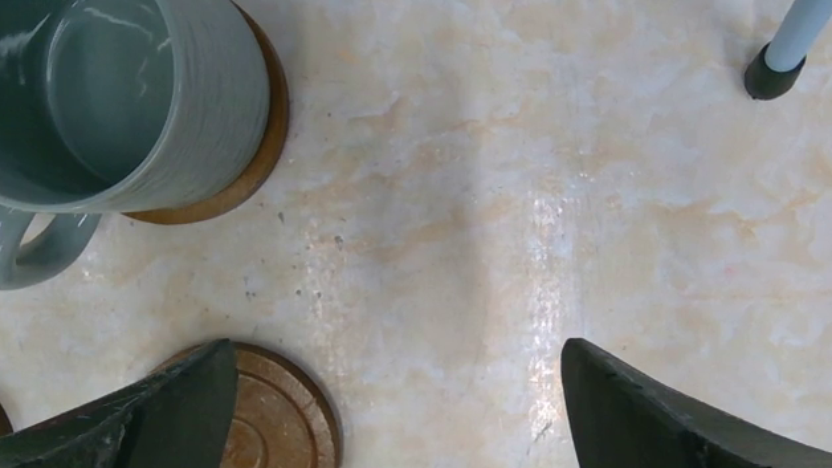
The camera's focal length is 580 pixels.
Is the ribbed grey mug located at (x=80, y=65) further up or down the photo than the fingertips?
In the photo, the ribbed grey mug located at (x=80, y=65) appears further up.
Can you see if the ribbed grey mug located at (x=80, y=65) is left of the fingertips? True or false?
true
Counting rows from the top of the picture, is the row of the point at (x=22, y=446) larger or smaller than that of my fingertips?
The row number is larger for the point at (x=22, y=446).
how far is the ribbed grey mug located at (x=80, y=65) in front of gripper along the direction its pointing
That'd be 6 inches.
